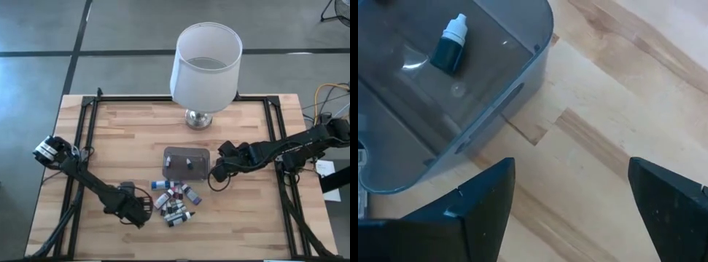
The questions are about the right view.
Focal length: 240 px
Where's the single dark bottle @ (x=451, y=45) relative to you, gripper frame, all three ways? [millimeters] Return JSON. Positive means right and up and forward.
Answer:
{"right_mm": -96, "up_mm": 54, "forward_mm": 107}
